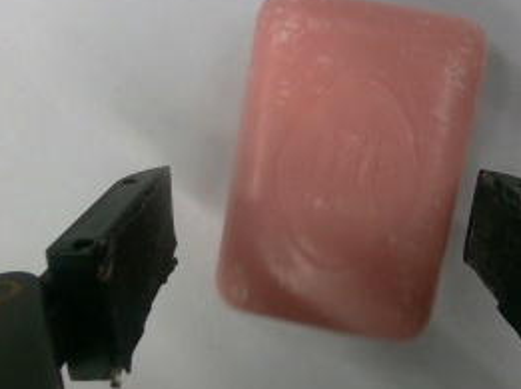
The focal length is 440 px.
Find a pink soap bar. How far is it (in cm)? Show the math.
Position in the image: (366, 68)
Edge pixels: (320, 325), (377, 5)
Apparent size = sqrt((377 - 320)^2 + (325 - 5)^2) = 325 px
Physical size ≈ 7.3 cm
Depth = focal length * physical size / apparent size = 440 * 7.3 / 325 = 9.9 cm
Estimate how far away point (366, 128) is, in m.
0.094
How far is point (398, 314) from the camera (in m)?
0.099
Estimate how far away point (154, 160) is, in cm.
12.9
